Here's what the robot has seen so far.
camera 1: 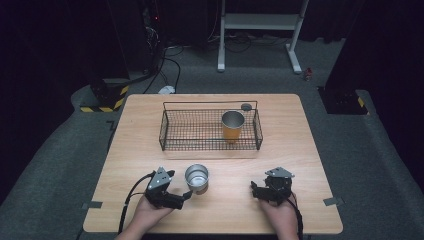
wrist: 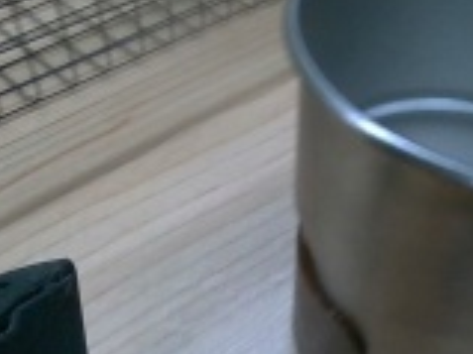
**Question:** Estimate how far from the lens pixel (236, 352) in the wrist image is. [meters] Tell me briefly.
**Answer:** 0.158 meters from the camera.

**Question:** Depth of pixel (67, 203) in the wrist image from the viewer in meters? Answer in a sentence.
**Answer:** Pixel (67, 203) in the wrist image sits about 0.195 meters away.

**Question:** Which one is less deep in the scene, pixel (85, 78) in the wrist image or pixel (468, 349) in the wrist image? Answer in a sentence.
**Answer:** The nearer one is pixel (468, 349) in the wrist image.

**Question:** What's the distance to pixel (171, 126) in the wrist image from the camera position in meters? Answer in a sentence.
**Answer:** Pixel (171, 126) in the wrist image sits about 0.219 meters away.

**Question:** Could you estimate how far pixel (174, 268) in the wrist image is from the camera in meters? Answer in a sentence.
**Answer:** It's 0.178 meters away.

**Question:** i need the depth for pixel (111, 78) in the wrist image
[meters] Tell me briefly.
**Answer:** 0.237 meters or so.

